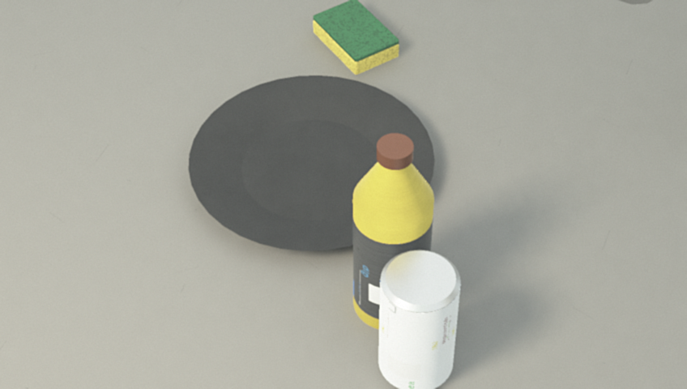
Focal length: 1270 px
Looking at this photo, is the bottle located at (387, 220) or the plate located at (297, 158) farther from where the picture was taken?

the plate

The sponge located at (356, 36) vs the can located at (418, 319): is the first one farther from the camera?

yes

closer one? the point at (292, 228) / the point at (437, 258)

the point at (437, 258)

Can you measure the bottle located at (387, 220) to the can located at (418, 319)?

0.3ft

What's the camera's distance to the point at (235, 220)?

4.0ft

From the camera, how far is the point at (50, 320)?

3.8ft

